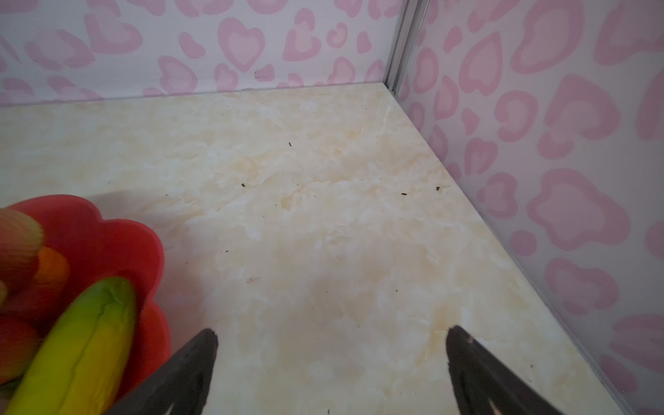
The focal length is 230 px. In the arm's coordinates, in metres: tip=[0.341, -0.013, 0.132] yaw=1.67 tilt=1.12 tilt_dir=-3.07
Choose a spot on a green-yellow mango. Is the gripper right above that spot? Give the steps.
Green-yellow mango: pixel (83, 344)
Where the gripper would land: (317, 370)
Error right in the image ≈ -0.149 m
Error up in the image ≈ 0.009 m
Image right, in the arm's axes = (cos(yaw), sin(yaw)) = (cos(1.67), sin(1.67)) = (-0.099, 0.995)
Image up, in the arm's axes = (-sin(yaw), cos(yaw)) = (-0.995, -0.099)
Move = error right × image right + error up × image up = -0.149 × (-0.099, 0.995) + 0.009 × (-0.995, -0.099) = (0.006, -0.149) m
New position = tip + move = (0.341, -0.013) + (0.006, -0.149) = (0.347, -0.162) m
Distance to move = √(0.006² + (-0.149)²) = 0.149 m
Lined up (within 0.02 m)? 0.149 ≥ 0.02, so no
